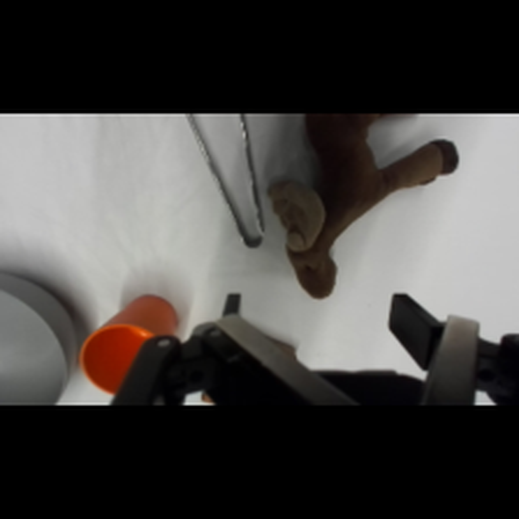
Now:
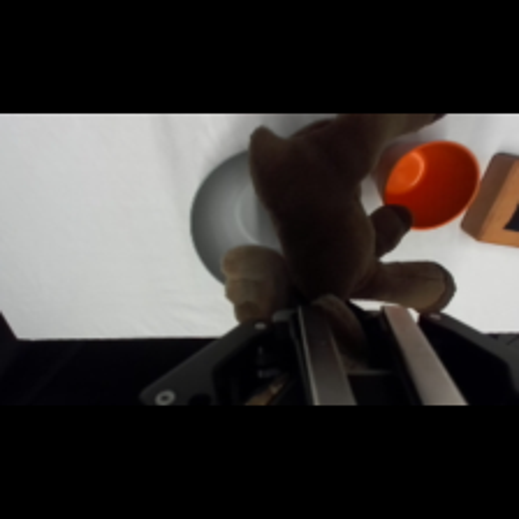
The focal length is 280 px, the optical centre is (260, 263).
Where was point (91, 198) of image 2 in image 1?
out of view
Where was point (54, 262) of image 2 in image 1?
out of view
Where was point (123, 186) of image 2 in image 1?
out of view
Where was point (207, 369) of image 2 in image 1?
on the gripper
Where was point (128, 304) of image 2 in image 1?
out of view
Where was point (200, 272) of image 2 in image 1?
out of view
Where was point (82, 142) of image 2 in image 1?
out of view
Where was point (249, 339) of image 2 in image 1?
on the gripper
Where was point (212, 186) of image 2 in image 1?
out of view
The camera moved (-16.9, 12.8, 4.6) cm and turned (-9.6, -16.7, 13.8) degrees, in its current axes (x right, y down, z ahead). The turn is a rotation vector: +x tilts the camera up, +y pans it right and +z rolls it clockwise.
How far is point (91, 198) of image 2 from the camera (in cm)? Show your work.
In image 1: out of view, so can't triangulate
Depth by eye: about 36.8 cm
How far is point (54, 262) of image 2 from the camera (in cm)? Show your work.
In image 1: out of view, so can't triangulate
Depth by eye: about 42.2 cm
